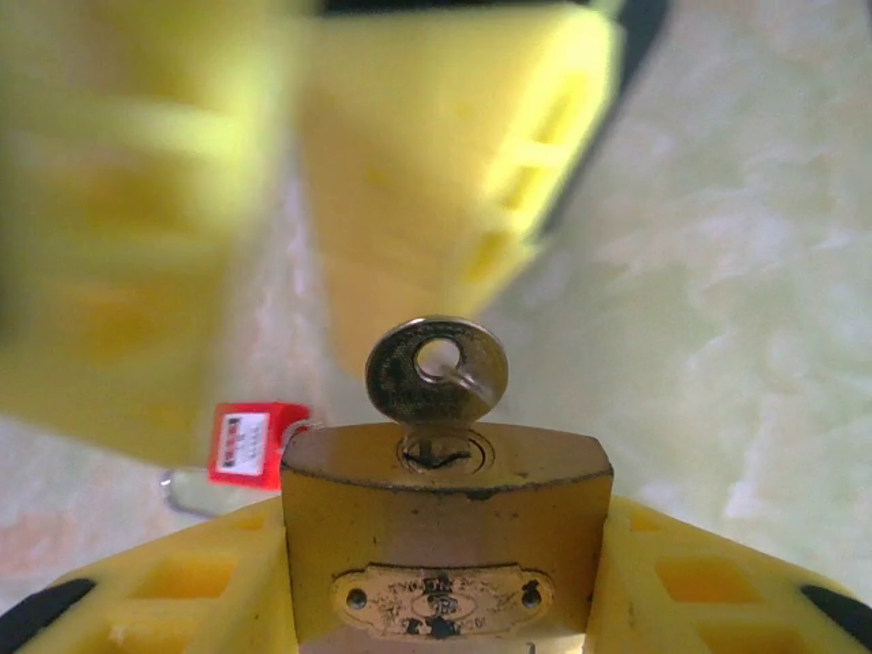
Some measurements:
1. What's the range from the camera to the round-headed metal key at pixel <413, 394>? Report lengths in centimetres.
Close to 8.0 cm.
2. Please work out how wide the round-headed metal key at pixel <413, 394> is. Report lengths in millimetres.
21 mm
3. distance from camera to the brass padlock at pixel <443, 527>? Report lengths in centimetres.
Depth: 7.2 cm.
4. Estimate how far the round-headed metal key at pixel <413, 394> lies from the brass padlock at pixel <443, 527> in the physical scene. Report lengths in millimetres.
Around 19 mm.
